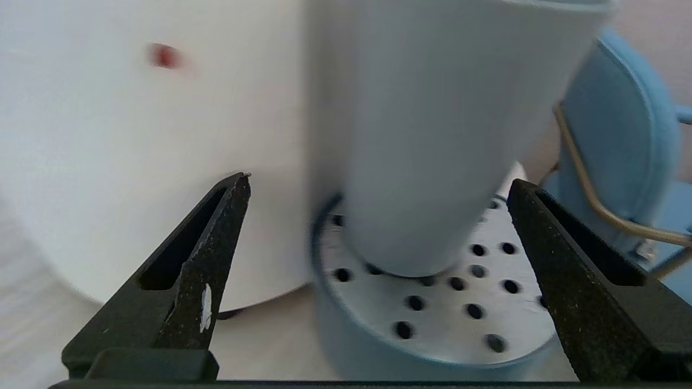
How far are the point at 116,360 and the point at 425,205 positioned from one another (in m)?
0.103

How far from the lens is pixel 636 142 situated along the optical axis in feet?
1.678

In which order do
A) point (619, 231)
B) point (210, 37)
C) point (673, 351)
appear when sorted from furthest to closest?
point (619, 231) → point (210, 37) → point (673, 351)

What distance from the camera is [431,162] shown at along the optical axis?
0.386 feet

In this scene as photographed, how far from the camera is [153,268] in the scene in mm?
85

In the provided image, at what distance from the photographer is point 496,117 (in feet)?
0.331

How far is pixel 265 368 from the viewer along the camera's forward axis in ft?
0.591

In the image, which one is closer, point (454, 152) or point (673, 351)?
point (673, 351)

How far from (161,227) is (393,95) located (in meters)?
0.112

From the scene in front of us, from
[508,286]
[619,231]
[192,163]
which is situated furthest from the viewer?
[619,231]

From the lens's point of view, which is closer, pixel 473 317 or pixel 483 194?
pixel 483 194

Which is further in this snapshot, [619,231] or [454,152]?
[619,231]

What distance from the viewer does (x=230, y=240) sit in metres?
0.113

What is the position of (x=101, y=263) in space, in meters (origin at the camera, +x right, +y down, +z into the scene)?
(-0.114, 0.030, 0.164)

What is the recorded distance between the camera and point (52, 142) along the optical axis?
4.90 inches

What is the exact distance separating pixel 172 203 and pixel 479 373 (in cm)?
14.2

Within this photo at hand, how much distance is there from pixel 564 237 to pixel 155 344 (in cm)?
9.9

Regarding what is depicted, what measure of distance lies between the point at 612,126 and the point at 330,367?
2.090 feet

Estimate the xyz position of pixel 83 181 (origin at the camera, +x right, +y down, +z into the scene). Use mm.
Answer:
(-102, -7, 136)

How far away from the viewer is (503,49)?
8.6 cm

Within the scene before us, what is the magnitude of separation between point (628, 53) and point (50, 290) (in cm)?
76.6

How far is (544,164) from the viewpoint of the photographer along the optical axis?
111.5 centimetres

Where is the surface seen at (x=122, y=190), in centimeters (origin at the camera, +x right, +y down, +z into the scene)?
(-8.8, -0.4, 13.8)
